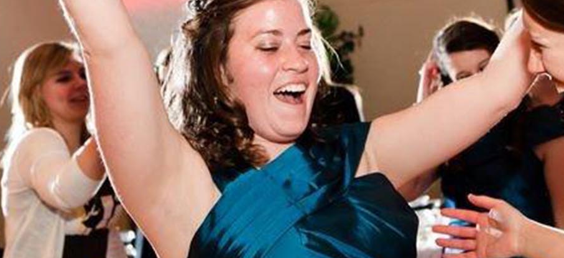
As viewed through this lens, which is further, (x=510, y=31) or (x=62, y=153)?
(x=62, y=153)

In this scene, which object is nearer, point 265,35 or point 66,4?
point 66,4

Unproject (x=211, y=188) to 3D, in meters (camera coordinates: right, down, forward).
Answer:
(-0.11, 0.09, 1.65)

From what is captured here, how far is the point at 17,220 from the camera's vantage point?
298 centimetres

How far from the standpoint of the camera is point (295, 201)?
1654 mm

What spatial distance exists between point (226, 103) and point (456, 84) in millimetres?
408

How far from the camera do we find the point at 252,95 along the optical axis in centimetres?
175

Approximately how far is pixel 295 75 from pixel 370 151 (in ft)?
0.63

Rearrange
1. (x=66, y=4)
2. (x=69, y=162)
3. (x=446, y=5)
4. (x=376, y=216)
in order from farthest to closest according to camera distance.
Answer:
(x=446, y=5) → (x=69, y=162) → (x=376, y=216) → (x=66, y=4)

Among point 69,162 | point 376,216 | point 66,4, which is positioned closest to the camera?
point 66,4

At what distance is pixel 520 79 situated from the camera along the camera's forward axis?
5.86 feet

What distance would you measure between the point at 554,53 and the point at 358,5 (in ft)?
19.9

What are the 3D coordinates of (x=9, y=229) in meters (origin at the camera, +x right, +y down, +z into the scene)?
(-0.77, 0.29, 2.99)

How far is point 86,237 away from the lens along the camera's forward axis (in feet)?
10.0

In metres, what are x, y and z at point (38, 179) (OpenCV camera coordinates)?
(-0.66, 0.14, 2.87)

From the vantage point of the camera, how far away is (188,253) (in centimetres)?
163

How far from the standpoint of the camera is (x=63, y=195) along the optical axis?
2.77 meters

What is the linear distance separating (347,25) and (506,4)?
1.16 meters

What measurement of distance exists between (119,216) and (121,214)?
0.41m

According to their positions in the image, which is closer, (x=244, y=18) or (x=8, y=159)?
(x=244, y=18)

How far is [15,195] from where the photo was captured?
2995 millimetres

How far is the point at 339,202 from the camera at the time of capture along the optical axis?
1682mm

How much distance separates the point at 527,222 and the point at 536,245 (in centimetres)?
4
